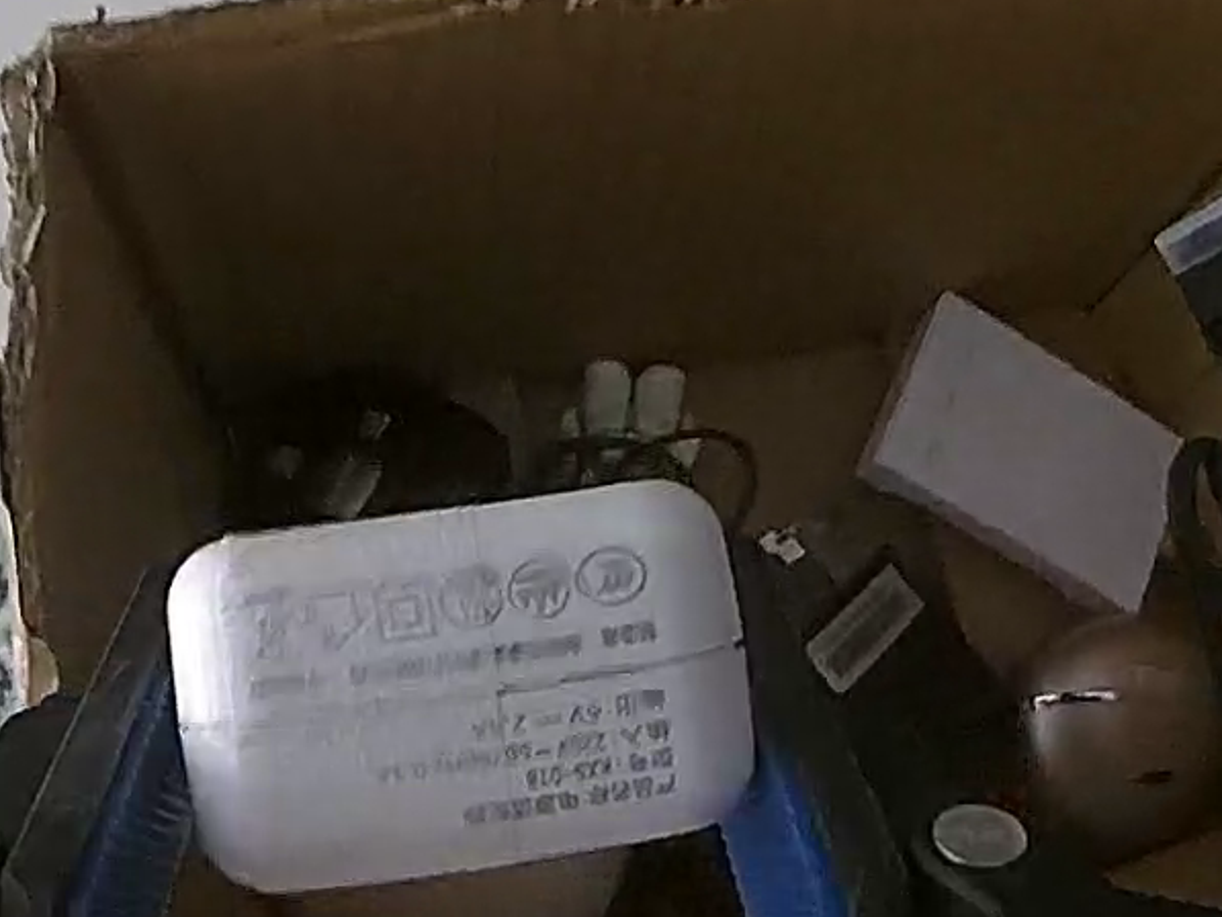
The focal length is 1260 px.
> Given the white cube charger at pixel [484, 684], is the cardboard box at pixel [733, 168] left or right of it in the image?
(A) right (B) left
A
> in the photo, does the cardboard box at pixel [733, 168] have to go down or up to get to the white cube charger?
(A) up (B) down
B
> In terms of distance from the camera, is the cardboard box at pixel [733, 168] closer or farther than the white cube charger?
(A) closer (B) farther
B
